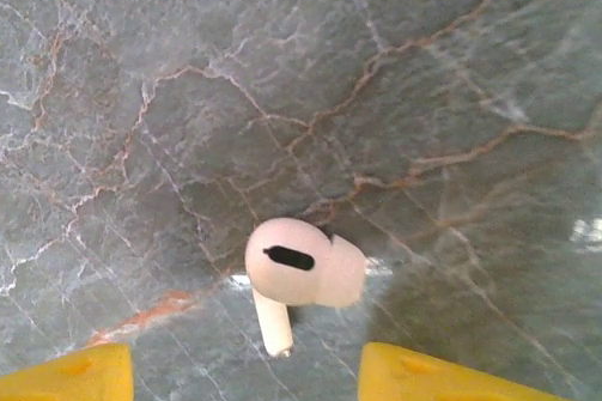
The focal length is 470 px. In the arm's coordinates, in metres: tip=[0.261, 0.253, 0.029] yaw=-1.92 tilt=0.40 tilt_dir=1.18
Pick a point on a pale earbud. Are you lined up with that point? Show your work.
Pale earbud: at (298, 271)
Spot straight below the gripper: (262, 333)
Gap right in the picture: about 0.009 m
Gap up in the picture: about 0.022 m
Picture right, in the arm's axes = (cos(yaw), sin(yaw)) = (cos(-1.92), sin(-1.92)) = (-0.342, -0.940)
Picture up, in the arm's axes = (-sin(yaw), cos(yaw)) = (0.940, -0.342)
Move = gap right * picture right + gap up * picture up = 0.009 * (-0.342, -0.940) + 0.022 * (0.940, -0.342) = (0.018, -0.016) m
Target = tip + move = (0.261, 0.253) + (0.018, -0.016) = (0.279, 0.237) m
Length of the move = sqrt(0.018^2 + (-0.016)^2) = 0.024 m
Lined up (within 0.02 m)? 0.024 >= 0.02, so no
